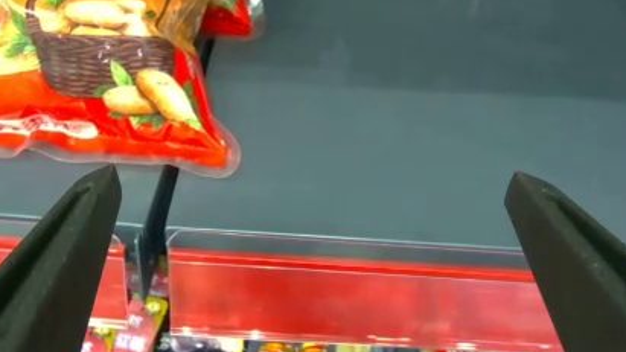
### Report the depth value at the spot at column 229, row 57. Report lengths in cm. Return JSON.
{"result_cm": 28.7}

### Hey, which is nearer the camera, the spot at column 460, row 67 or the spot at column 338, row 194? Return JSON.
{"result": "spot at column 338, row 194"}

### The spot at column 331, row 84 vs the spot at column 145, row 122: is the first one farther from the camera? Return JSON.
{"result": true}

### Kindly provide the distance between the spot at column 81, row 165 and the spot at column 389, row 134. Report lengths in cm. Return JSON.
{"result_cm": 14.5}

### what depth is the spot at column 389, row 134 at
Report lengths in cm. Return JSON.
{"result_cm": 24.8}

### Guess how far the spot at column 81, row 165 is from the lens. Report lengths in cm. Return JSON.
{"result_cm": 21.8}

